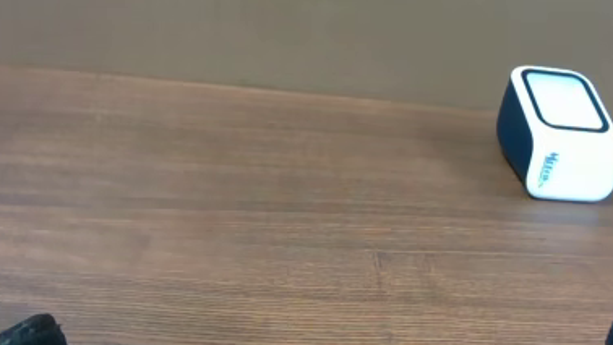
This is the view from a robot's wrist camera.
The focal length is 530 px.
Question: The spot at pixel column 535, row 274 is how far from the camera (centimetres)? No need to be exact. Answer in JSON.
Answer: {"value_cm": 38}

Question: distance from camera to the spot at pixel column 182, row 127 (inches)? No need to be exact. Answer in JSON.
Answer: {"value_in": 21}

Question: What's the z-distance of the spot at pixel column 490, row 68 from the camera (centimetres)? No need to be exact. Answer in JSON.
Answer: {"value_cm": 61}

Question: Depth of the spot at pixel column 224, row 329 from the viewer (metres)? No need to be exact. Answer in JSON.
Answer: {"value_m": 0.32}

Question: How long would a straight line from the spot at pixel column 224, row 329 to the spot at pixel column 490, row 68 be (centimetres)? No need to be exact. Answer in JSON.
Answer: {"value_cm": 45}

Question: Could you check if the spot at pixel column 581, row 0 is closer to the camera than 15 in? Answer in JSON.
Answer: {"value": false}

